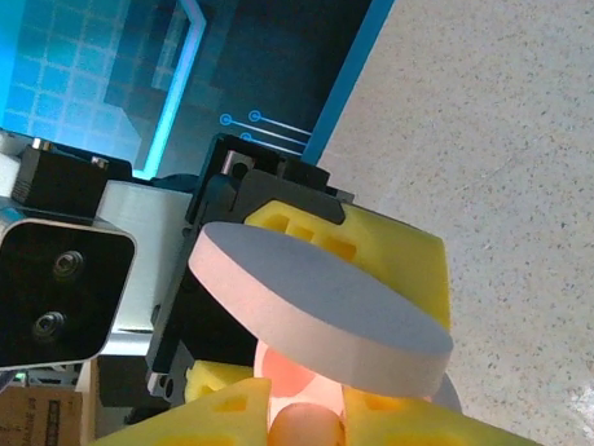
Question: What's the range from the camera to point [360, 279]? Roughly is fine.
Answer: 10 cm

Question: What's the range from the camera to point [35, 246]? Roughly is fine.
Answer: 13 cm

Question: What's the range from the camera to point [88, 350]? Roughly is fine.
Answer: 15 cm

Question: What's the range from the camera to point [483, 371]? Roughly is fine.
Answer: 41 cm

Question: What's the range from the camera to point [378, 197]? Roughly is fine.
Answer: 58 cm

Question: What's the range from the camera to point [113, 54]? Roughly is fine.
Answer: 65 cm

